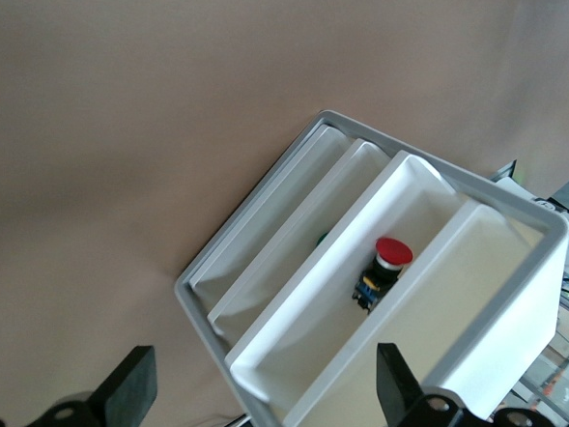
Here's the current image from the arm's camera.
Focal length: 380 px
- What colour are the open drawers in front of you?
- The drawers are white.
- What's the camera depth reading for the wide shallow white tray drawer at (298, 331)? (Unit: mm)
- 376 mm
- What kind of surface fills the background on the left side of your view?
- It is a plain, smooth, brownish-beige surface.
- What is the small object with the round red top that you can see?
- It looks like a push button with a red cap and a dark body.
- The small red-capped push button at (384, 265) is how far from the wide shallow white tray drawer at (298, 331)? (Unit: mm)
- 110 mm
